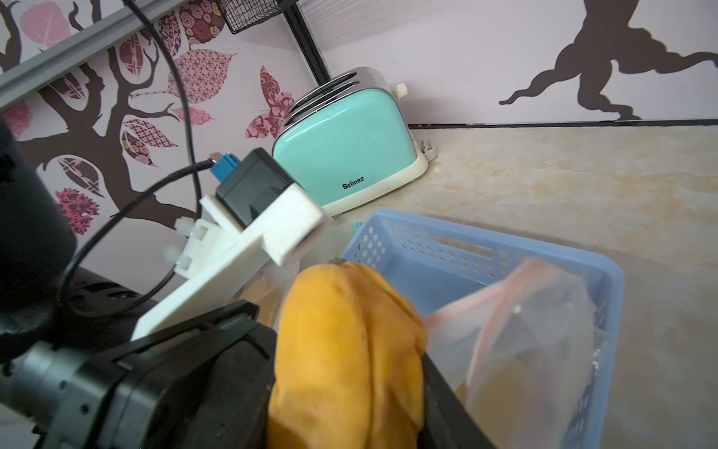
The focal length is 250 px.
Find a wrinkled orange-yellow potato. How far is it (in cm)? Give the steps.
Pixel: (350, 341)
Endpoints: (275, 353), (421, 359)
Size in the image = sqrt((421 - 275)**2 + (359 - 353)**2) = 146 px
Actual size ~ 4.3 cm
Depth = focal length * actual size / size in the image = 250 * 4.3 / 146 = 7.4 cm
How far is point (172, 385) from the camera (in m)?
0.08
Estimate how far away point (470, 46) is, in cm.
46.3
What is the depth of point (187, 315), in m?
0.11
